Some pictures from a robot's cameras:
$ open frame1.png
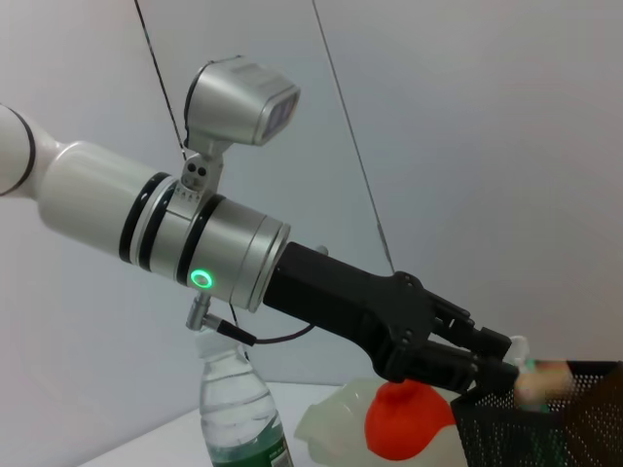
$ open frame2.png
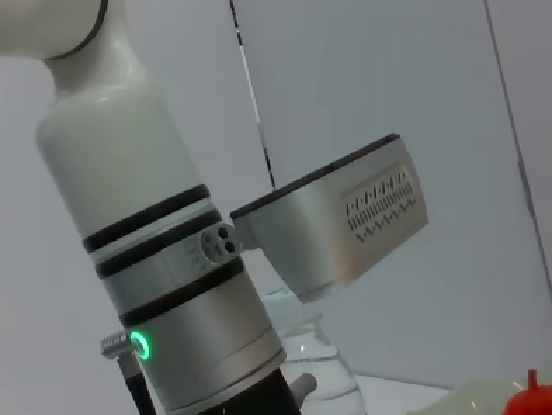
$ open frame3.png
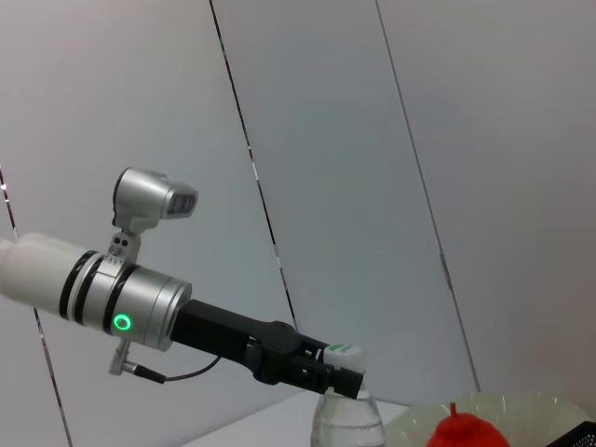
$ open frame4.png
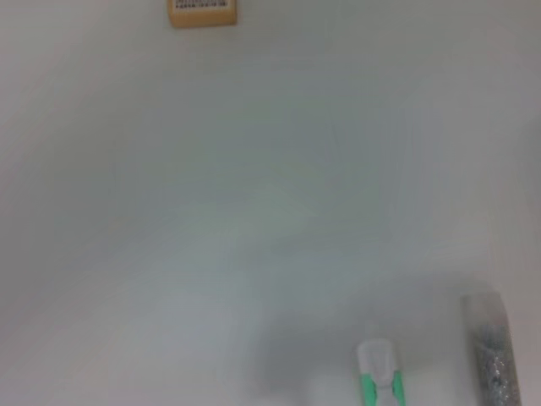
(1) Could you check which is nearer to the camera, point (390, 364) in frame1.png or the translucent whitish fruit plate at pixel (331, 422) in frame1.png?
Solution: point (390, 364) in frame1.png
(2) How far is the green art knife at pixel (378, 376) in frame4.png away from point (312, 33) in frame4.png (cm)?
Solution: 16.0
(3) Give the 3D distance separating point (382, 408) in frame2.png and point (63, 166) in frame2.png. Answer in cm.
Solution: 54.7
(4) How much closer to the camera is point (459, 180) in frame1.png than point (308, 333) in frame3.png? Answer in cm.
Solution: 40.8
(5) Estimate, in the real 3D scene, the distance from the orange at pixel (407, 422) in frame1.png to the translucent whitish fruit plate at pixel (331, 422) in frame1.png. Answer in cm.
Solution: 9.0
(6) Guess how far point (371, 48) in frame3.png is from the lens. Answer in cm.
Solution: 71.9
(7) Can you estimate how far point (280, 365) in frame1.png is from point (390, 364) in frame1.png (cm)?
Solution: 63.7
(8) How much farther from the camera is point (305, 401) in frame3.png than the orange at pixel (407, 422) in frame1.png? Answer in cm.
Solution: 44.4
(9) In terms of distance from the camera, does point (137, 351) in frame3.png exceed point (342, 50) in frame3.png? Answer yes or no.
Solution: yes
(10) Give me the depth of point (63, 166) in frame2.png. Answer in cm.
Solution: 37.9
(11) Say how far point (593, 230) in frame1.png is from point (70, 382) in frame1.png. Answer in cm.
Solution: 73.5
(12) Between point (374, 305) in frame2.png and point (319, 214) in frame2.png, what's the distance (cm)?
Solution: 58.5
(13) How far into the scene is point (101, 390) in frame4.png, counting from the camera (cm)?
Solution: 20.9
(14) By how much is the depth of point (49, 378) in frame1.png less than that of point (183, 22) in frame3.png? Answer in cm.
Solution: 14.1
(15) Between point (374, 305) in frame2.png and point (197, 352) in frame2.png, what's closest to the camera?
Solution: point (197, 352) in frame2.png
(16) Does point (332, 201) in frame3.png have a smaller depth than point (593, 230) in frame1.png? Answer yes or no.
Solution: no
